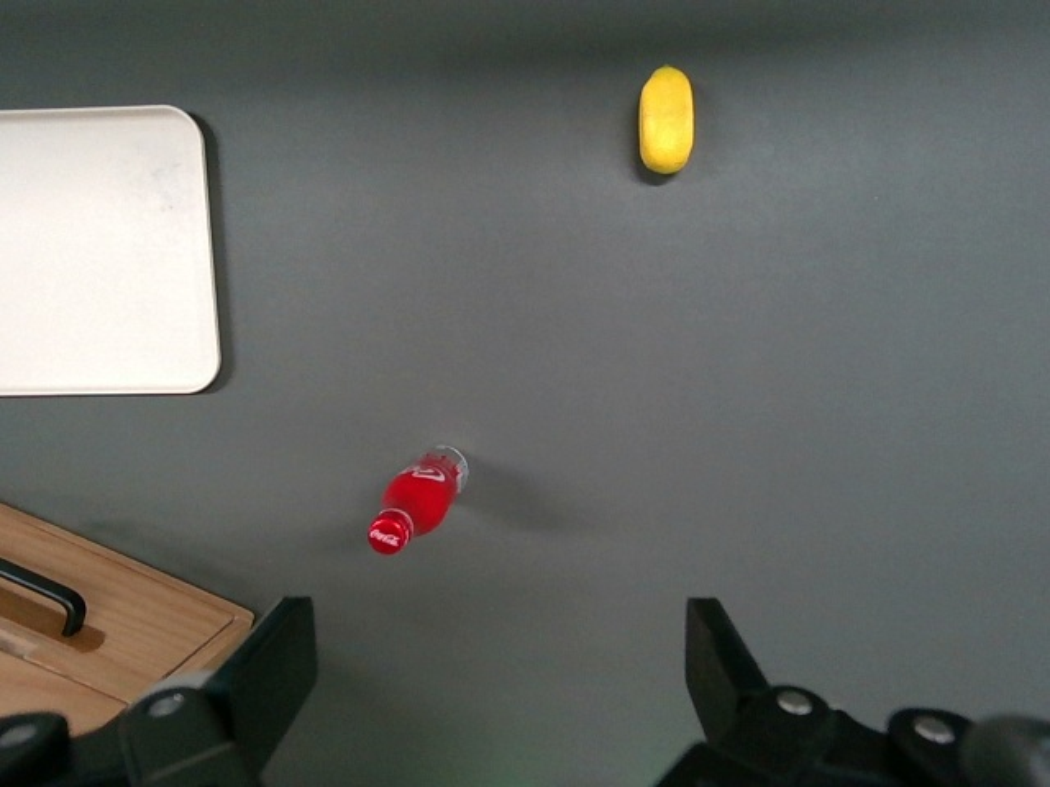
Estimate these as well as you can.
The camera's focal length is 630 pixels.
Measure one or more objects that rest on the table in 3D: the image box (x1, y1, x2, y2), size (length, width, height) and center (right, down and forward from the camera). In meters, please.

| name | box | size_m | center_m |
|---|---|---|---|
| red bottle | [369, 446, 469, 554] | [0.052, 0.044, 0.170] | [-0.082, 0.081, 0.538] |

